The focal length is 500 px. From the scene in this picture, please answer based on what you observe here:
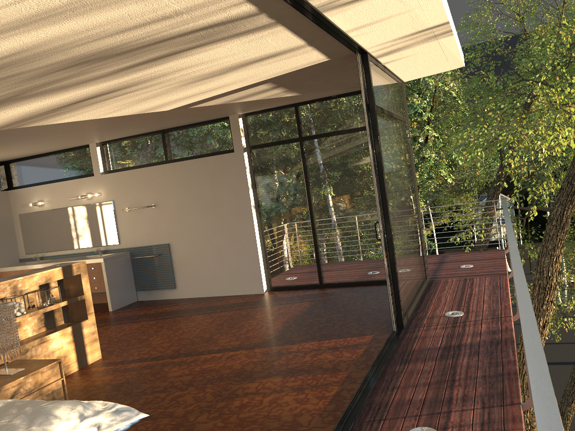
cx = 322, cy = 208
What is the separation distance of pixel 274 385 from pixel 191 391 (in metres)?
0.64

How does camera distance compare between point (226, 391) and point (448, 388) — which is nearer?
point (448, 388)

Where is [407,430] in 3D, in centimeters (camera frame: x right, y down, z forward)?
(46, 122, 271)

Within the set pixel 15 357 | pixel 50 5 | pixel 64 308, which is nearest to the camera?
pixel 50 5

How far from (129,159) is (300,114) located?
2816mm

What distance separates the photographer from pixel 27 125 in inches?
147

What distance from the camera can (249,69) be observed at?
3.93 m

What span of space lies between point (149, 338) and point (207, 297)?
177 centimetres

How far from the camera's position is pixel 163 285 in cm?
735

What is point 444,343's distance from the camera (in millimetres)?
3956

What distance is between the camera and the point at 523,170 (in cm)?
754

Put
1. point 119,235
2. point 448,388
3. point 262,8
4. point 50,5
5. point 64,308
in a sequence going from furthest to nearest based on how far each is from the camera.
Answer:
point 119,235 > point 64,308 > point 448,388 > point 262,8 > point 50,5

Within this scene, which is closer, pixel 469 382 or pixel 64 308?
pixel 469 382

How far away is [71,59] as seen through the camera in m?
2.82

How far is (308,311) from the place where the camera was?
18.3 feet

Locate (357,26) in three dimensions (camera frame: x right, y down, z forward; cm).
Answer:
(27, -135, 369)

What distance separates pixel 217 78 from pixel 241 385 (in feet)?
7.77

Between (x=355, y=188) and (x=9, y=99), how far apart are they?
4.06m

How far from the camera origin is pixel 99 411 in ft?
7.37

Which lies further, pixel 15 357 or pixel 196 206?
pixel 196 206

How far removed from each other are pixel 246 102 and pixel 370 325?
99.5 inches

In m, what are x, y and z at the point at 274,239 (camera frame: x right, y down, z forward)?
(-0.65, 0.44, 6.83)

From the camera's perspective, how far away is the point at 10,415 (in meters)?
2.17
